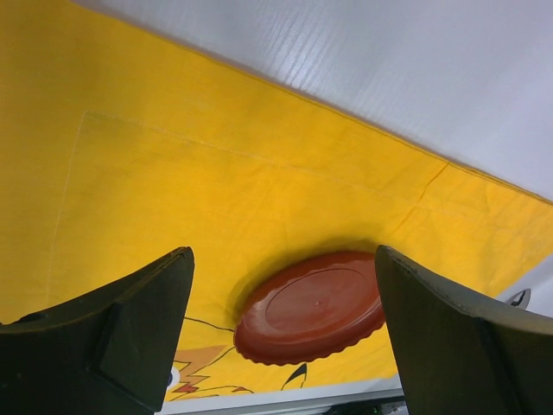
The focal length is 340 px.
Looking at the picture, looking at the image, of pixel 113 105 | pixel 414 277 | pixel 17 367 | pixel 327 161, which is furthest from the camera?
pixel 327 161

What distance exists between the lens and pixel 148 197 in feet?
0.648

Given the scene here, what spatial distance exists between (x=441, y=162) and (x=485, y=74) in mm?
62

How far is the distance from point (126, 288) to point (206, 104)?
0.107m

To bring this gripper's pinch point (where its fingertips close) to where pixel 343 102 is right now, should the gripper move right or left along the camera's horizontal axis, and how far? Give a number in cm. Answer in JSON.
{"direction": "right", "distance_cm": 3.5}

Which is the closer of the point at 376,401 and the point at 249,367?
the point at 249,367

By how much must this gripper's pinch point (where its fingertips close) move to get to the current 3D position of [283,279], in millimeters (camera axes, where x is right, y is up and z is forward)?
(1, -39, 127)

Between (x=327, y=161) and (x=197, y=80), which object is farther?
(x=327, y=161)

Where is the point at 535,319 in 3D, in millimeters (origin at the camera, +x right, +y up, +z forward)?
(51, -22, 67)

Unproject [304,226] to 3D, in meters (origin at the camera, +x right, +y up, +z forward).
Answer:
(0.018, -0.014, 0.251)

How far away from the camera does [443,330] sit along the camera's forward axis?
0.083 m

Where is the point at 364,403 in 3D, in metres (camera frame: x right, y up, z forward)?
(0.159, -0.372, 0.637)

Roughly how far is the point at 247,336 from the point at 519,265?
1.100ft

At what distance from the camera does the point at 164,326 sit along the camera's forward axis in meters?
0.112

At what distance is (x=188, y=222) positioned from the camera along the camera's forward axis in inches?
8.63

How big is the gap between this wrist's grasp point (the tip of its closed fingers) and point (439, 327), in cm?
7.6

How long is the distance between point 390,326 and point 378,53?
13.7 centimetres

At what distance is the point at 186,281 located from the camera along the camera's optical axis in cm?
13.7

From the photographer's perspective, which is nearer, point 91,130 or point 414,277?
point 414,277

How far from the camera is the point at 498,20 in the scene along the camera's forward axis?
18.2 centimetres

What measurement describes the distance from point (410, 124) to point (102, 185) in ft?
0.618

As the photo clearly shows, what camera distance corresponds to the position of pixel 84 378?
69 millimetres

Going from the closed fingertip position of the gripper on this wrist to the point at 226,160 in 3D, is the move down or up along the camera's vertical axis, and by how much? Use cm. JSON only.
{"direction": "up", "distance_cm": 4.7}

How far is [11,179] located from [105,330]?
140 millimetres

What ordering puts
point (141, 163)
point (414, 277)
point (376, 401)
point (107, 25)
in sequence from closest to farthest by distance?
point (414, 277) → point (107, 25) → point (141, 163) → point (376, 401)

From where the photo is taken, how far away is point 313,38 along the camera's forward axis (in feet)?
0.535

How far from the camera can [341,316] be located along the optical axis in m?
0.369
